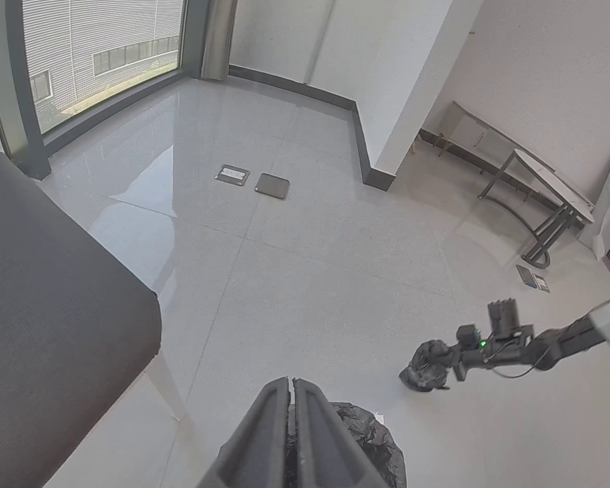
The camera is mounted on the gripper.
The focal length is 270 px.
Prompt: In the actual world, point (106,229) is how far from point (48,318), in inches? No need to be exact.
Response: 28 inches

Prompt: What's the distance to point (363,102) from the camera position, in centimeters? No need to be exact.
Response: 185 centimeters

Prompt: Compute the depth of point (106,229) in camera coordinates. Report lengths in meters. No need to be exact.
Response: 0.67 meters

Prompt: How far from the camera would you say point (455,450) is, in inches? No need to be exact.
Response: 22 inches

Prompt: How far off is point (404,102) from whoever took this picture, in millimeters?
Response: 1059 millimeters

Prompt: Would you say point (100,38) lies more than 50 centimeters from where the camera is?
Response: yes

